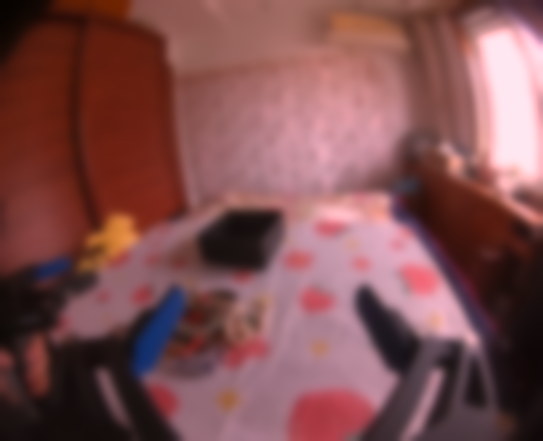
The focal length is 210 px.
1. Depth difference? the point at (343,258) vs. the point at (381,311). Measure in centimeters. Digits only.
26.8
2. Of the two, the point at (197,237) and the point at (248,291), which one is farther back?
point at (197,237)
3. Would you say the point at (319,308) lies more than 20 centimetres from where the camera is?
yes
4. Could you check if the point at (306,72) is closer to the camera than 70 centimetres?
no
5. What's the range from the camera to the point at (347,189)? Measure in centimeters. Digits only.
212.3
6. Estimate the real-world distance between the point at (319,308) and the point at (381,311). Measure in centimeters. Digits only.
18.7
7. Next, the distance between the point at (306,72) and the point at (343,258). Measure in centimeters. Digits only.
209.3
